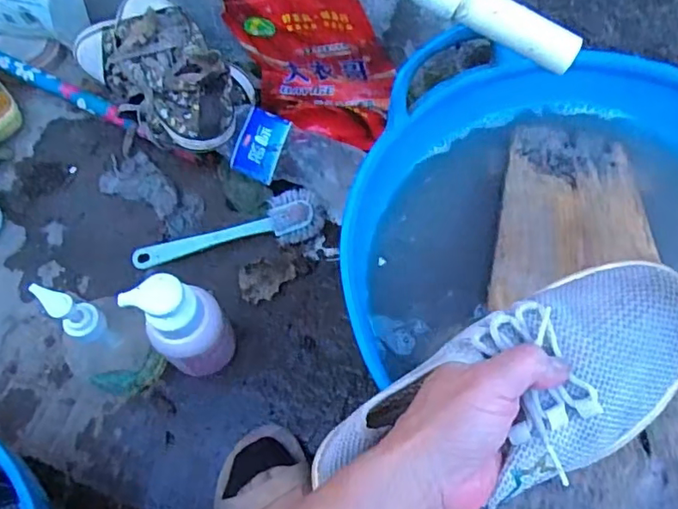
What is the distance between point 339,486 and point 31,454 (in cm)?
44.1

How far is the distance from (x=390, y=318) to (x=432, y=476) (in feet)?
0.72

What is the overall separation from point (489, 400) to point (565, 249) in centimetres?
23.9

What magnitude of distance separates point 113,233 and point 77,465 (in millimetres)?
255

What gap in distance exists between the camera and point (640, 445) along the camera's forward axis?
0.35 metres

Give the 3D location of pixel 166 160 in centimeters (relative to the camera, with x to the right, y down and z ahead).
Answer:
(-21.4, -11.6, 69.8)

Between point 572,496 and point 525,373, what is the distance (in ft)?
0.40

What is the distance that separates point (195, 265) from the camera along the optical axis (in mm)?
625

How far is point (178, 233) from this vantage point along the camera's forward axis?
646 millimetres

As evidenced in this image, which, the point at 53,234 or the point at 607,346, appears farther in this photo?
the point at 53,234

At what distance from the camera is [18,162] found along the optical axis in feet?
2.35

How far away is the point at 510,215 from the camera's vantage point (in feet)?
1.58

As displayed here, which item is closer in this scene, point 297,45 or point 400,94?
point 400,94

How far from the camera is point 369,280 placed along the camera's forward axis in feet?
1.59

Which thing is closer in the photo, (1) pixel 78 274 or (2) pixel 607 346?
(2) pixel 607 346

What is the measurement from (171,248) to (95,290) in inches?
3.82

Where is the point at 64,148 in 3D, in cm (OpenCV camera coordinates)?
(-35.1, -13.5, 72.0)

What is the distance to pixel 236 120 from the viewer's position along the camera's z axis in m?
0.62

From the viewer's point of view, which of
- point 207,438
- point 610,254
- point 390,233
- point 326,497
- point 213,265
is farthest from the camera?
point 213,265

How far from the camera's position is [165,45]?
60.9cm

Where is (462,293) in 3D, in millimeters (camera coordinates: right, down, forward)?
(105, 33, 481)

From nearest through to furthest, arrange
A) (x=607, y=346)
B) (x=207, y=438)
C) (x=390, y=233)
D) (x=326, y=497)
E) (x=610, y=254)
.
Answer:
(x=326, y=497) → (x=607, y=346) → (x=610, y=254) → (x=390, y=233) → (x=207, y=438)

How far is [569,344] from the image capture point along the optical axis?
288mm
